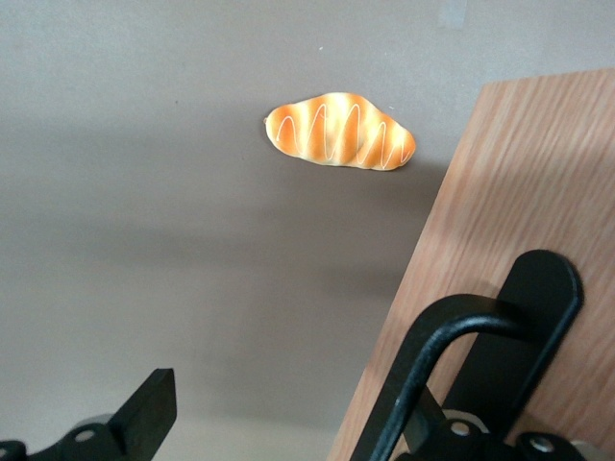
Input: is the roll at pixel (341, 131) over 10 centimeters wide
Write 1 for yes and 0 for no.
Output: 0
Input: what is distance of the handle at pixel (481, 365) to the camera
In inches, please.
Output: approximately 5.4 inches
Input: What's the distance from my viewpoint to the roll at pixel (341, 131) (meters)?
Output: approximately 0.312 meters
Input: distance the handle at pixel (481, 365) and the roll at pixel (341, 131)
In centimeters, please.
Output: approximately 22.4 centimeters
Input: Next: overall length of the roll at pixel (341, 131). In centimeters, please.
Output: approximately 13.3 centimeters
